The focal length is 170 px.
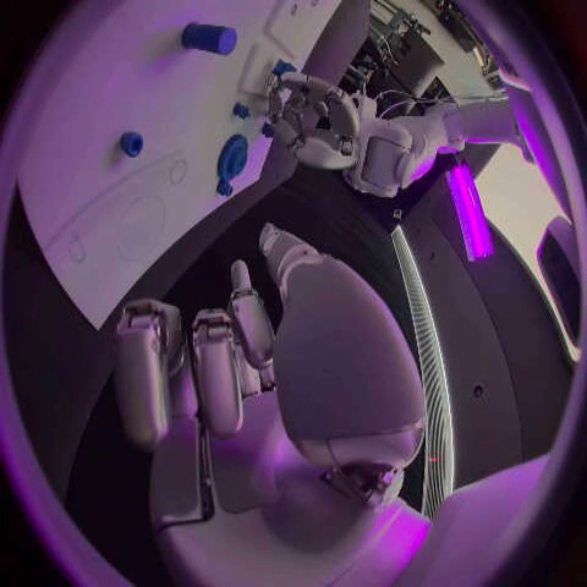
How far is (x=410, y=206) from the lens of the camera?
7.182 feet

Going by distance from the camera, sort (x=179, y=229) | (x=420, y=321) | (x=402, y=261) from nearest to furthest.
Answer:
(x=179, y=229) < (x=420, y=321) < (x=402, y=261)

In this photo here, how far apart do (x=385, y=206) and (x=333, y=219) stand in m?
1.396

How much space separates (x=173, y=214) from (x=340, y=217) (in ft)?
5.918

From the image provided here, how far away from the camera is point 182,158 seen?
129mm

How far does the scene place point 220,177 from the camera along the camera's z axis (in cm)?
21.3

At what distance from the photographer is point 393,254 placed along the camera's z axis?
2.075 metres

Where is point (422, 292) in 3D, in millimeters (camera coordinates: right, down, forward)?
(1476, -8, 1471)

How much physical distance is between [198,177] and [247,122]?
10.3 cm

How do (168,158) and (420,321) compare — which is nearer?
(168,158)

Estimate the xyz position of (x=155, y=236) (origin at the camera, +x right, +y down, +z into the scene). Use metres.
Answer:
(-0.156, -0.054, 0.152)

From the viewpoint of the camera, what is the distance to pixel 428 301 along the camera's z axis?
1.364 meters

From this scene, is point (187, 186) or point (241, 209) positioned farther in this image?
point (241, 209)

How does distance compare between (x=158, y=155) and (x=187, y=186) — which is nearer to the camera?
(x=158, y=155)

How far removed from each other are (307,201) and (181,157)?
1.540m

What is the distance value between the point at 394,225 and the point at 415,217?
1.235 ft

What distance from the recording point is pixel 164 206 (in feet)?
0.466

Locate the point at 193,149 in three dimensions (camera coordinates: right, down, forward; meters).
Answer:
(-0.104, -0.126, 0.137)

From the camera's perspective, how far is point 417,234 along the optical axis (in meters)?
1.927

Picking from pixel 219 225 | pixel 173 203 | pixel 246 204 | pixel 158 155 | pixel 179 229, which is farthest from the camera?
pixel 246 204

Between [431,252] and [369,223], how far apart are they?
0.897 m

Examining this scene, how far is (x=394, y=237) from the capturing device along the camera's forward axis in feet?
7.510

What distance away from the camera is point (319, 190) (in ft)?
5.714
